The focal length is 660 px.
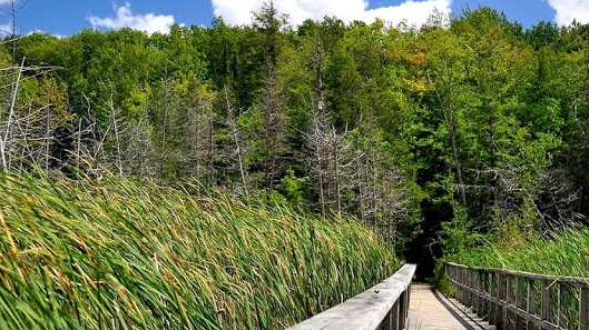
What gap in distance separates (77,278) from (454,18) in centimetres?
6228

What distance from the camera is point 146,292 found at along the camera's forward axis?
6.72 ft

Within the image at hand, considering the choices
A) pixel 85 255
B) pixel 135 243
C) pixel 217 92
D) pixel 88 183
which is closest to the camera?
pixel 85 255

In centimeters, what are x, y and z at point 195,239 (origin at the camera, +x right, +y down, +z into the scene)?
(-47, 35, 308)

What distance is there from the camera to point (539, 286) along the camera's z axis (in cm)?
873

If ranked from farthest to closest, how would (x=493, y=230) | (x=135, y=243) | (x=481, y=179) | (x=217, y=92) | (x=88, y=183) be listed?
(x=217, y=92) → (x=481, y=179) → (x=493, y=230) → (x=88, y=183) → (x=135, y=243)

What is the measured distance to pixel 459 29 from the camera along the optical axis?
53618mm

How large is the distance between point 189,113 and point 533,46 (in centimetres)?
4116

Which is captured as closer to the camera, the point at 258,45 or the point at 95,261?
the point at 95,261

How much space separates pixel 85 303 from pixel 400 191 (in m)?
35.8

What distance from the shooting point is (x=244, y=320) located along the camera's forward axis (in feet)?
9.00

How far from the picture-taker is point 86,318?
164cm

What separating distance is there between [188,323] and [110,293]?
0.93 feet

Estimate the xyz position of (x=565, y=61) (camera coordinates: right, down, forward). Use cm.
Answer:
(1856, -714, 4648)

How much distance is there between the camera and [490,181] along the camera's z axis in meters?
38.6

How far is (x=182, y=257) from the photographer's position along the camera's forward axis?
2667mm

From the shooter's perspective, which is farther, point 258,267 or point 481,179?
point 481,179

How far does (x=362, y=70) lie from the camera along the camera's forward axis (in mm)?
48172

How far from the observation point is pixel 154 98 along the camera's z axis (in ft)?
165

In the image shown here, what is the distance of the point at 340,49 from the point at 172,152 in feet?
48.0

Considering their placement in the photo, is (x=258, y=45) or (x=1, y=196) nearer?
(x=1, y=196)

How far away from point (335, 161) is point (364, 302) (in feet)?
91.6

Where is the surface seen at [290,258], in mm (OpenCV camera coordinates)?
(-29, 537, 3797)
